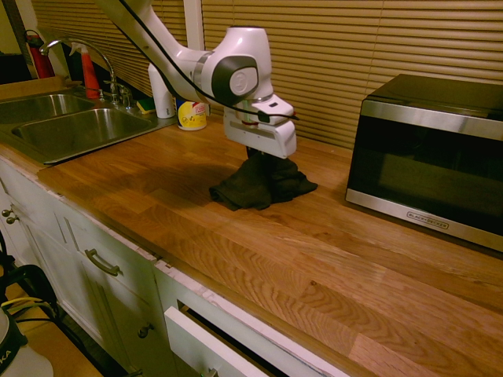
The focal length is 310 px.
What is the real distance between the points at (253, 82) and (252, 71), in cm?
2.0
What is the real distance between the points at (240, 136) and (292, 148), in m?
0.141
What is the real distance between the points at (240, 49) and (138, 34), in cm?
16.9
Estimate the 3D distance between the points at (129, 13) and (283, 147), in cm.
34.9
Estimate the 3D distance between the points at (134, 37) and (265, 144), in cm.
31.5
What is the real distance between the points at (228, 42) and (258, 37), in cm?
6.1
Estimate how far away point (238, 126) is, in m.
0.716
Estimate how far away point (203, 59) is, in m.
0.537
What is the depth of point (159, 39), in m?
0.534
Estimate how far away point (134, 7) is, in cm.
39.7
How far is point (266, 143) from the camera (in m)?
0.670
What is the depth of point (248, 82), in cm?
55.5
